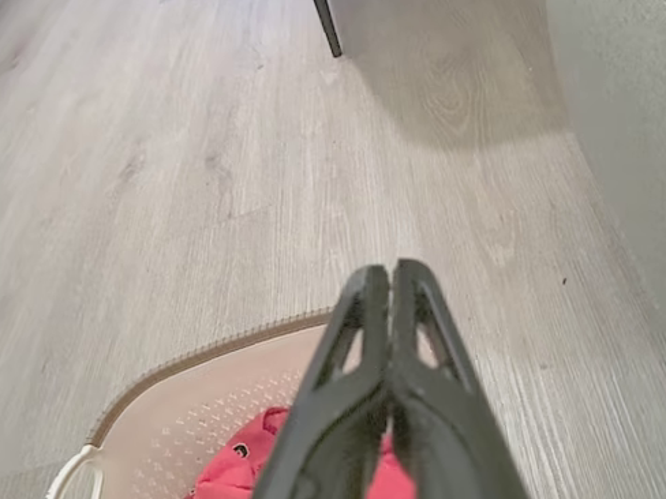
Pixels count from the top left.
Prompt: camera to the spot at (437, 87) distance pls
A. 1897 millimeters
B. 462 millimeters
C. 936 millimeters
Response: C

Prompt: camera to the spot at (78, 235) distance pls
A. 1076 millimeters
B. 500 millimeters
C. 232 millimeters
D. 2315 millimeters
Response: A

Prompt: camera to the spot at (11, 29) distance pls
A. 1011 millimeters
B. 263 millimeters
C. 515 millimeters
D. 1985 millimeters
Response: D

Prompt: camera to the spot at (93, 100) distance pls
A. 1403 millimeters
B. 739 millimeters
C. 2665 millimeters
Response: A

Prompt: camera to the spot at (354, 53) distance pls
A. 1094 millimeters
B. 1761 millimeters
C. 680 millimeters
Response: A

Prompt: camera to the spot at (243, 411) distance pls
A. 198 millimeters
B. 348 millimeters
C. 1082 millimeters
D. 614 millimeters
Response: D

